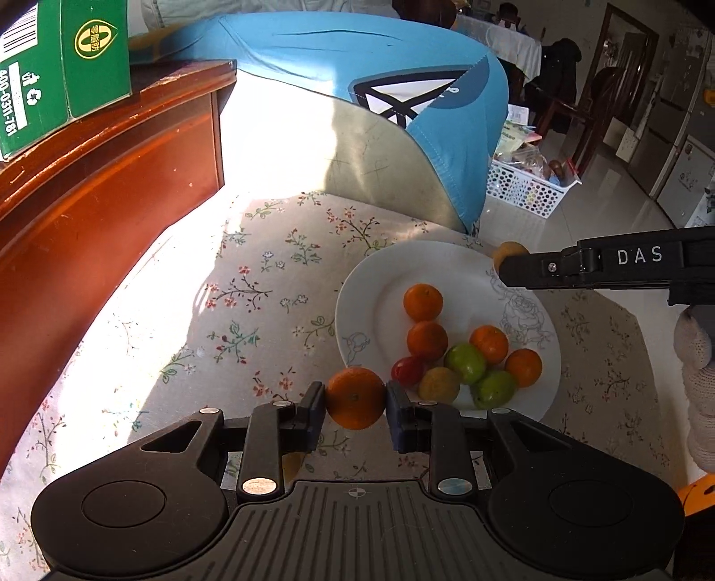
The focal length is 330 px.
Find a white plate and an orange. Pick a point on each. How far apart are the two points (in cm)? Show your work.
White plate: at (373, 323), depth ≈ 26.6 cm
Orange: at (356, 394), depth ≈ 13.8 cm
Difference in the image plane ≈ 2.7 cm
Depth difference = 26.6 − 13.8 = 12.8 cm
Distance = √(difference in the image plane² + depth difference²) = √(2.7² + 12.8²) = 13.1 cm
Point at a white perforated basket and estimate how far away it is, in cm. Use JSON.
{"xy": [515, 186], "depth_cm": 107.8}
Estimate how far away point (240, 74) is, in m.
0.295
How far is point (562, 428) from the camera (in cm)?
23.1
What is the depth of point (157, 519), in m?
0.043
